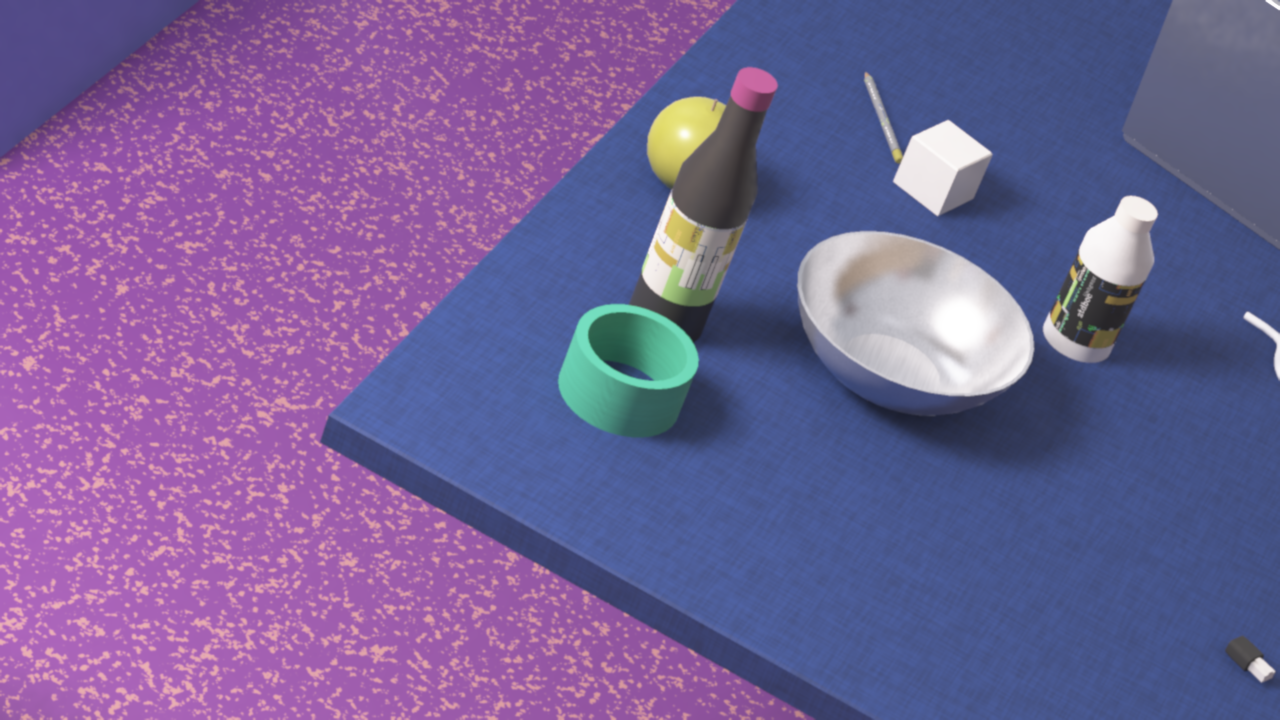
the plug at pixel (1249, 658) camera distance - 2.73 metres
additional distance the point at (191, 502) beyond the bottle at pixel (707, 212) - 0.74 metres
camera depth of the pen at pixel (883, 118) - 3.14 metres
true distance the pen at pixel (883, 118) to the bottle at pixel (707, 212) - 0.43 metres
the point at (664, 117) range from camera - 2.95 metres
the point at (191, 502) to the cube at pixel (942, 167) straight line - 0.85 metres
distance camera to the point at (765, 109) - 2.72 metres
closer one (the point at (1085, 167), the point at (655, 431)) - the point at (655, 431)
